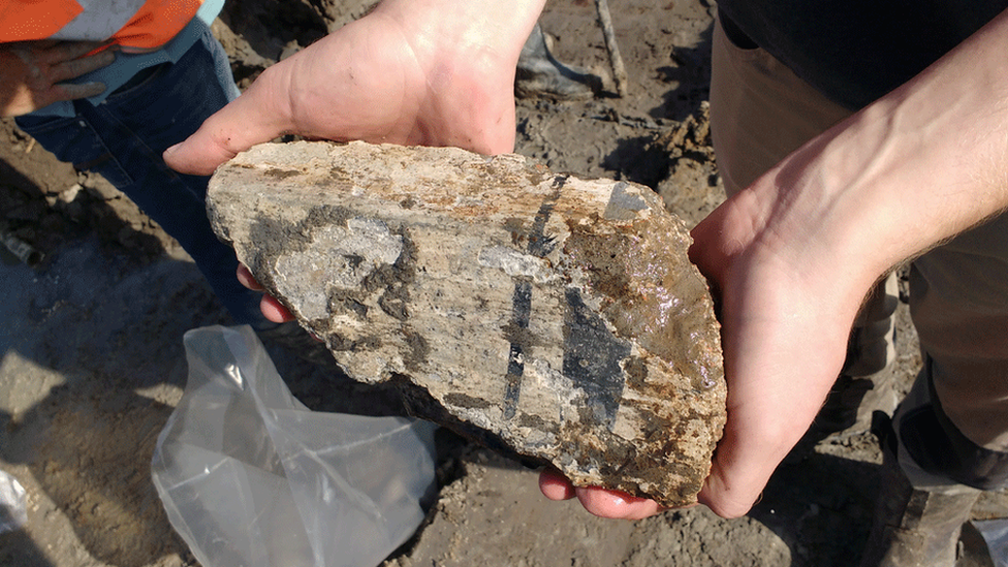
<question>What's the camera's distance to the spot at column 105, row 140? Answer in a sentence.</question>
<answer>The distance between the lens and the spot at column 105, row 140 is 38.2 inches.</answer>
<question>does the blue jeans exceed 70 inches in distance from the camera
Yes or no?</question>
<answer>No.</answer>
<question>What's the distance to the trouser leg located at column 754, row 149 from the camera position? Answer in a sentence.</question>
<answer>The camera is separated from the trouser leg located at column 754, row 149 by 35.1 inches.</answer>
